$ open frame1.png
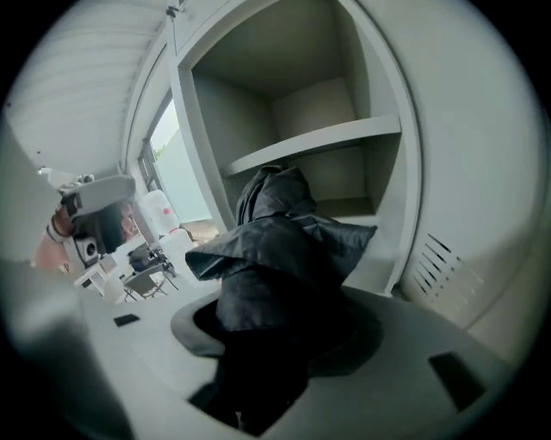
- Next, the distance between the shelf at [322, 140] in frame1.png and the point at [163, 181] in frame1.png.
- ~262.5 centimetres
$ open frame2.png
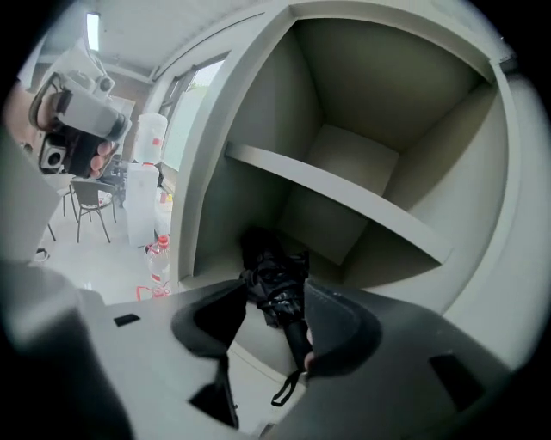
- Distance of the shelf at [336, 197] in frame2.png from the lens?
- ~10.6 centimetres
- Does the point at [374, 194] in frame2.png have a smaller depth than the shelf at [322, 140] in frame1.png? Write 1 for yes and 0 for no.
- 1
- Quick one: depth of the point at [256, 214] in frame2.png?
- ~32.2 centimetres
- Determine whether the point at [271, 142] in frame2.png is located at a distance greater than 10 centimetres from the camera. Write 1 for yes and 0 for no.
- 1
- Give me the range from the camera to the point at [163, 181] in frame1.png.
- ~178.7 centimetres
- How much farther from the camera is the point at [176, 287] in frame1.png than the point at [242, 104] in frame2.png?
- 127.1 centimetres
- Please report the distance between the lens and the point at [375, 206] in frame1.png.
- ~28.9 centimetres
